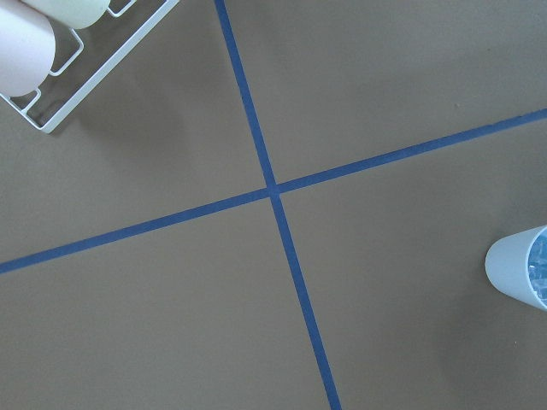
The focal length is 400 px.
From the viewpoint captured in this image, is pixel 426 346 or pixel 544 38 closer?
pixel 426 346

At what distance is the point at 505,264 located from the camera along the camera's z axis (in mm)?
355

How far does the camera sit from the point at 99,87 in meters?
0.404

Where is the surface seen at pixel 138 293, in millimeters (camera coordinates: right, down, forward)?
(-132, 83, 385)

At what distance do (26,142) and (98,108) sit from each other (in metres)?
0.079

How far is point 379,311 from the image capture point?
0.386 meters

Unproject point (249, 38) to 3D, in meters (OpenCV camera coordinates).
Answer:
(-0.025, -0.174, 0.411)

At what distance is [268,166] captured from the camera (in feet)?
1.306

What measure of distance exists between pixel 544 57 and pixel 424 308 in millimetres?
290

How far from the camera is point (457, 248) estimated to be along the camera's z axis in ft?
1.288

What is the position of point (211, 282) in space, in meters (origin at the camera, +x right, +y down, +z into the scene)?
(-0.061, 0.073, 0.387)

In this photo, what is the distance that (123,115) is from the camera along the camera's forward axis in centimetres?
40.1

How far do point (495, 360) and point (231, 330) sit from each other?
0.257m

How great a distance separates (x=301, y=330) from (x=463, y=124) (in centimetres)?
26.4

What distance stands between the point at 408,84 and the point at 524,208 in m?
0.171

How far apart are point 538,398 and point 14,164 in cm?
56.3

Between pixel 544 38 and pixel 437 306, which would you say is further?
pixel 544 38

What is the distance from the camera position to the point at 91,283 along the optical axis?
386mm

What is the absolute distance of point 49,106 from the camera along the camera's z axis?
15.69 inches

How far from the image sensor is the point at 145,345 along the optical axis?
0.381m
